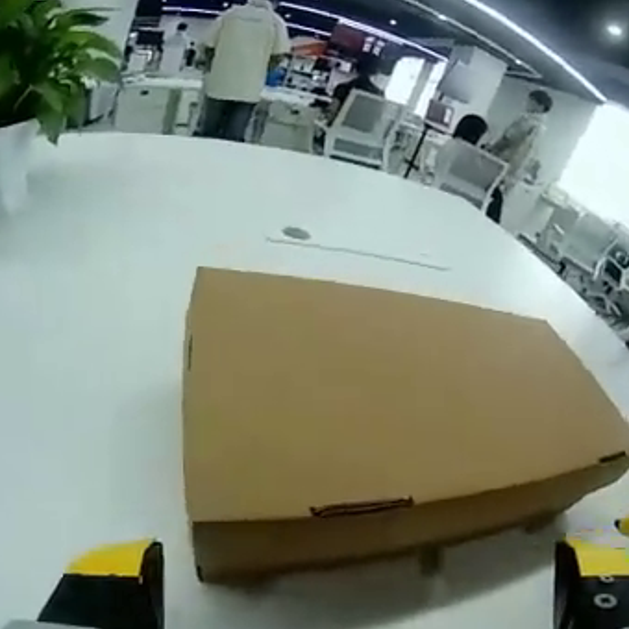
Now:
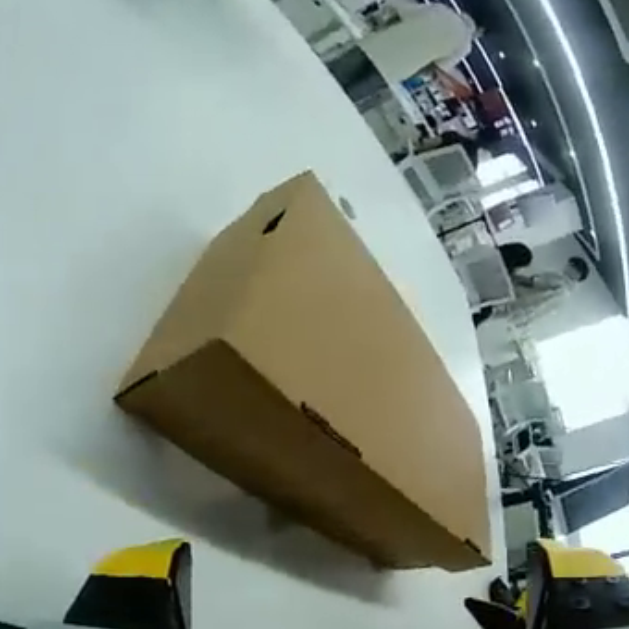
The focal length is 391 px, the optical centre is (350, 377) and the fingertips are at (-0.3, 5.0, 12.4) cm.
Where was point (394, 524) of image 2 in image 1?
[512, 503]
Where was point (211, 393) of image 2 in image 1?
[237, 550]
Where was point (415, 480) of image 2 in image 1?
[504, 454]
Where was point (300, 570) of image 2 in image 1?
[477, 585]
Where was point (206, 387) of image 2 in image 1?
[228, 550]
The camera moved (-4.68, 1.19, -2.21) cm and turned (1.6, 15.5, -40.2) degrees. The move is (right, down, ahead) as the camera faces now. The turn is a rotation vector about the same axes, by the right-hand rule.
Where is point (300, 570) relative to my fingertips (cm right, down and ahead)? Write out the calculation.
In image 1: (477, 585)
Lens distortion: noticeable, but triangulation still works here
Corrected for the turn = (477, 585) rotated by (-1.6, -15.5, 40.2) degrees = (208, 596)
Parallax in x = 208 - 300 = -92 px
Pixels from centre = 208 - 350 = -142 px
Depth = (focal length * move right - pixels from centre * move ahead) / parallax = (391 * (-4.68) - (-142) * (-2.21)) / (-92) = (-1829.88 - 313.82) / (-92) = -2143.7 / (-92) = 23.3 cm
Right of the camera: about -3.3 cm
Down from the camera: about 12.7 cm
Offset = (right, down, depth) - fingertips = (-3.3, 12.7, 23.3) - (-0.3, 5.0, 12.4) = (-3.0, 7.7, 10.9) cm
Would closing now pinch that exact spot? no
